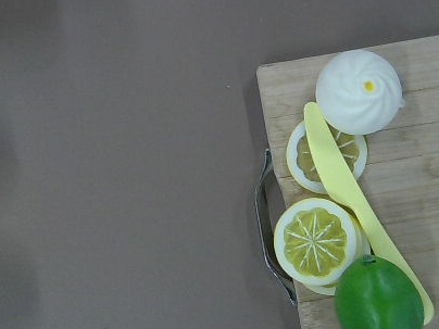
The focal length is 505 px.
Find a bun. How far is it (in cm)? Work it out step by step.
Position in the image: (360, 89)
Endpoints: (328, 62), (389, 123)
Size in the image = √((389 − 328)² + (123 − 62)²) = 86 px
Actual size ≈ 5.8 cm
Distance = focal length × actual size ÷ size in the image = 505 × 5.8 ÷ 86 = 34.1 cm
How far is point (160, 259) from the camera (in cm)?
38.0
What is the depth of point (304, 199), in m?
0.349
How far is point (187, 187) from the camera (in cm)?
38.4
